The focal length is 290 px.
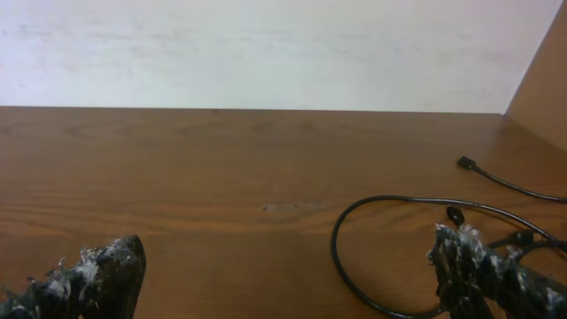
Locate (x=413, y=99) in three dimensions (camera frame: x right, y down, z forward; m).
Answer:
(0.288, -0.127, 0.623)

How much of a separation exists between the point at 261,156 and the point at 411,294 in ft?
0.907

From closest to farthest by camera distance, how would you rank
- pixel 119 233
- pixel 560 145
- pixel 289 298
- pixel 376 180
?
pixel 289 298
pixel 119 233
pixel 376 180
pixel 560 145

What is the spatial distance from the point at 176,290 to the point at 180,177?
17.6cm

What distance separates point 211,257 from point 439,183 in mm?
331

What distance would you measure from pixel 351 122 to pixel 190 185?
342 mm

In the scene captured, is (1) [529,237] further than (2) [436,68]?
No

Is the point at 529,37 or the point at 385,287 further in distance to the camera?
the point at 529,37

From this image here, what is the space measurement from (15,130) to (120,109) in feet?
0.543

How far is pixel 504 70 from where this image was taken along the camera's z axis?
1.961 feet

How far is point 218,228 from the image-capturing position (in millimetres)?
324

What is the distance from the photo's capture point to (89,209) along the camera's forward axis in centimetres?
33.8

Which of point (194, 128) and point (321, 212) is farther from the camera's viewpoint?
point (194, 128)

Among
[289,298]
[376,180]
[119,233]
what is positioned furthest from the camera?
[376,180]

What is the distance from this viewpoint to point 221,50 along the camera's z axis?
0.550 m

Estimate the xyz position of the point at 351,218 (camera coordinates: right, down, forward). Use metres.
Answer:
(0.085, 0.073, 0.348)

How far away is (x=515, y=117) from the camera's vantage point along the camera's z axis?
0.626 meters

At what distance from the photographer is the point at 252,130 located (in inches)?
20.85

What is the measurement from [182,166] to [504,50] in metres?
0.658

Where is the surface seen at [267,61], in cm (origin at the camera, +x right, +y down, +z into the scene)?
(-2.5, -19.0, 56.5)

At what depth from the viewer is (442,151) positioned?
0.495m

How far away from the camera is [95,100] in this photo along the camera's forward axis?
588 millimetres

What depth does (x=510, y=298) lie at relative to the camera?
6.4cm
